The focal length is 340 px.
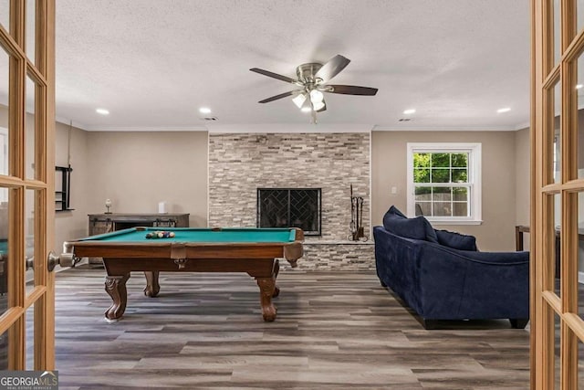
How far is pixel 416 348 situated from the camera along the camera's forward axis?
2.45m

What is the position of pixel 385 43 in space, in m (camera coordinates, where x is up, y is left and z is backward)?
(1.18, -0.73, -2.62)

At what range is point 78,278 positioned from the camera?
4543 mm

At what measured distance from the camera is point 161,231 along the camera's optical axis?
142 inches

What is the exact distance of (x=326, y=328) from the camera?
2.81 meters

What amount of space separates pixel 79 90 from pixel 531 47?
4236mm

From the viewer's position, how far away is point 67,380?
2.01 meters

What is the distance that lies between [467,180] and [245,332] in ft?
15.7

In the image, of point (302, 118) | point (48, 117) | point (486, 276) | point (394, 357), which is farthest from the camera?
point (302, 118)

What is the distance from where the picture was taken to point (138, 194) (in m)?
5.74

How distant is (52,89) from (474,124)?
591 cm

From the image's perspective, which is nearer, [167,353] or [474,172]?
[167,353]

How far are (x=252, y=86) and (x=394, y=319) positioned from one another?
272 cm

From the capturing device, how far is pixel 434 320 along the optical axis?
281 cm

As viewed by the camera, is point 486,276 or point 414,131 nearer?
point 486,276

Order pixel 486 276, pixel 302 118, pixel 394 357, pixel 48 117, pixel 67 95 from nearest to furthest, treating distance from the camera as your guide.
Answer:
pixel 48 117, pixel 394 357, pixel 486 276, pixel 67 95, pixel 302 118

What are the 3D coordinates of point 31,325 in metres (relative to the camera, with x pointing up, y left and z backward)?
(-0.32, 0.63, -0.81)

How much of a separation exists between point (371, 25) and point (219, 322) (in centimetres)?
265

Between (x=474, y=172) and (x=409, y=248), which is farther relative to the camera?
(x=474, y=172)

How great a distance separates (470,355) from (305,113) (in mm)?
3588

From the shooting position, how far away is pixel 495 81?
11.4ft

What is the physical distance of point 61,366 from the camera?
2168 millimetres

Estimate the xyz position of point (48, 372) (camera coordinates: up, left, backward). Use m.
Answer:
(-0.46, 0.64, -0.88)
